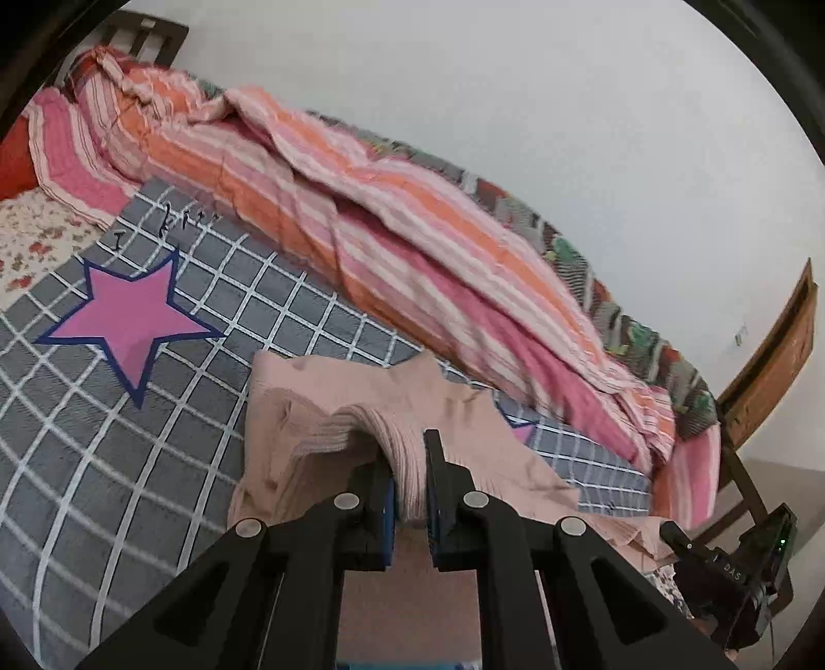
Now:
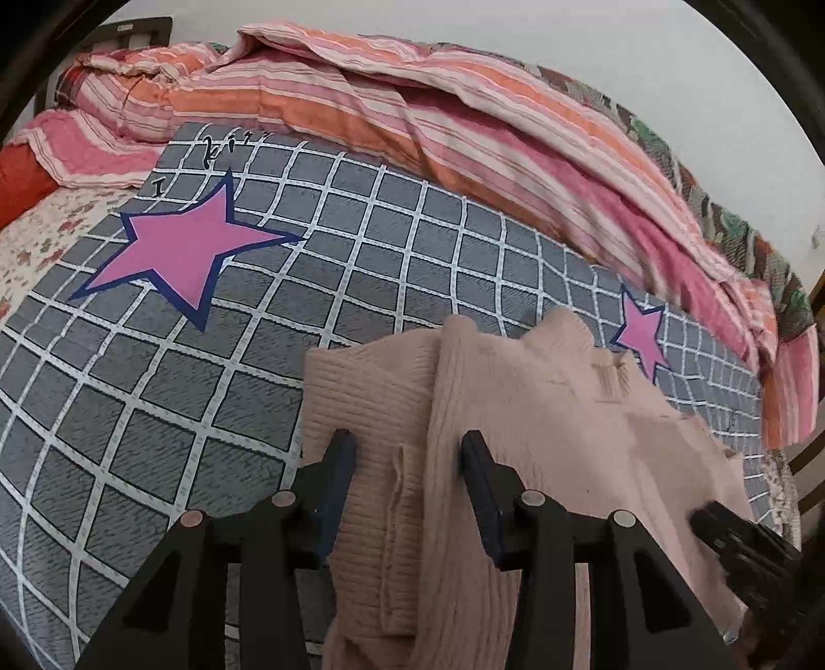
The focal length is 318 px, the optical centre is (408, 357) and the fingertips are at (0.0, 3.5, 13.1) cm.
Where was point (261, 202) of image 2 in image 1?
[197, 289]
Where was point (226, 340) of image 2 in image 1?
[156, 421]
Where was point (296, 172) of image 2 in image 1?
[229, 269]
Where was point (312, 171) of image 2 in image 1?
[243, 272]
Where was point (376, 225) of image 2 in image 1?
[283, 334]
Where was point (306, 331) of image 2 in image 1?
[213, 425]
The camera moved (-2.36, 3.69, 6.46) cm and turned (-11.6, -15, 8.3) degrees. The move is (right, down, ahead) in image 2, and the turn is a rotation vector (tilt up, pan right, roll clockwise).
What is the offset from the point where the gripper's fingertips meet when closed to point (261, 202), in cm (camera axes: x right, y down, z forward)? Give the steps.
In image 1: (197, 289)
Lens distortion: too large to triangulate
Estimated depth ~ 24.0 cm
Right of the camera ~ -13.3 cm
Down from the camera ~ -14.0 cm
From the fingertips = (right, down, depth) - fingertips = (-13.3, -14.0, 24.0) - (0.0, 3.5, 13.1) = (-13.3, -17.5, 10.9) cm
Would the fingertips close on that exact spot? no
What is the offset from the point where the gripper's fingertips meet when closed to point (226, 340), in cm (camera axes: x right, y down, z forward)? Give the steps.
In image 1: (156, 421)
Lens distortion: too large to triangulate
Estimated depth ~ 15.0 cm
Right of the camera ~ -9.7 cm
Down from the camera ~ -0.9 cm
From the fingertips = (right, down, depth) - fingertips = (-9.7, -0.9, 15.0) - (0.0, 3.5, 13.1) = (-9.7, -4.4, 1.9) cm
Would the fingertips close on that exact spot? no
